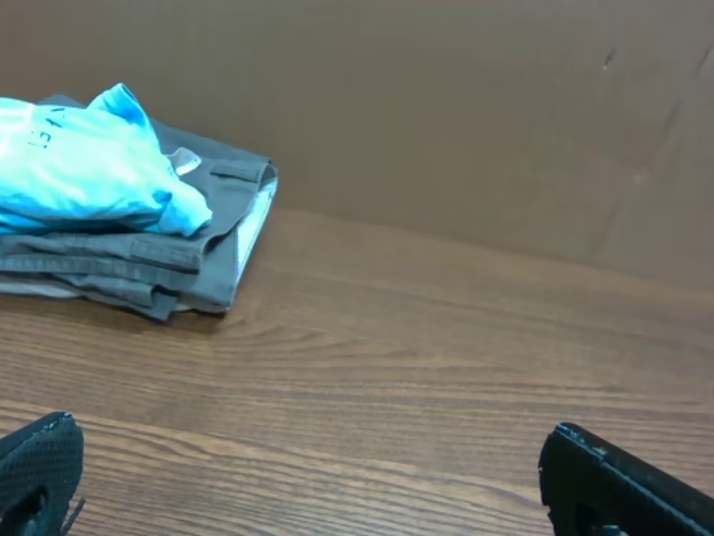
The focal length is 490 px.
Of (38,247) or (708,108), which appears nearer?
(38,247)

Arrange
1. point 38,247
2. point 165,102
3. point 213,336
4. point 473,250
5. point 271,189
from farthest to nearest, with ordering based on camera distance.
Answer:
1. point 473,250
2. point 165,102
3. point 271,189
4. point 213,336
5. point 38,247

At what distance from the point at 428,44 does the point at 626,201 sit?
318 mm

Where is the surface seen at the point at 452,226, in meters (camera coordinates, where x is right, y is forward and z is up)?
(0.121, 0.638, 0.053)

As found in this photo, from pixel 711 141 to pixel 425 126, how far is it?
330 millimetres

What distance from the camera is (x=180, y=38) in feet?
1.661

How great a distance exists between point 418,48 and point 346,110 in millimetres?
99

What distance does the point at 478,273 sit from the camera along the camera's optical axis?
574mm

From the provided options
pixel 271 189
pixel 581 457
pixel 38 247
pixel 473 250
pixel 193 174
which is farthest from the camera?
pixel 473 250

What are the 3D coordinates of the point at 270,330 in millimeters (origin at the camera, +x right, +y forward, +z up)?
(-72, 394, -51)

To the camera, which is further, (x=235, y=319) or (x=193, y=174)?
(x=193, y=174)

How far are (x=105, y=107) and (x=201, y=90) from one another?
0.406ft

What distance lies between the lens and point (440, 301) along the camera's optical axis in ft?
1.639

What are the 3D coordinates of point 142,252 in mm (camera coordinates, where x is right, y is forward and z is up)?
(-147, 322, 11)

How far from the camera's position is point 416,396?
1.213ft

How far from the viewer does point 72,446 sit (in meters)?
0.089

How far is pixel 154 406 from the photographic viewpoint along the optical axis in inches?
11.72

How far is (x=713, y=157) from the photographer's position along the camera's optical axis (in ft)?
1.968

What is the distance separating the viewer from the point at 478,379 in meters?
0.405

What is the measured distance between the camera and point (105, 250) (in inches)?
12.61

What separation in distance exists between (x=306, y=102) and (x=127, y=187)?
281mm

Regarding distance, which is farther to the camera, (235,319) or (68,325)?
(235,319)

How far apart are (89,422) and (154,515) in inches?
2.94
